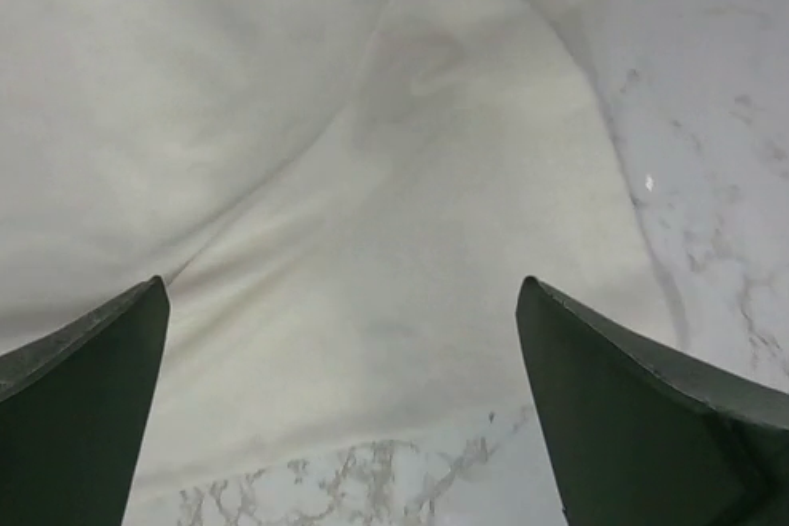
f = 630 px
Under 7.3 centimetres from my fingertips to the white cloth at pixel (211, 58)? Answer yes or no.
No.

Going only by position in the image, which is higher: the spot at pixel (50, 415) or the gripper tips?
The gripper tips.

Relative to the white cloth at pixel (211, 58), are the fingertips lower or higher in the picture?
Lower.

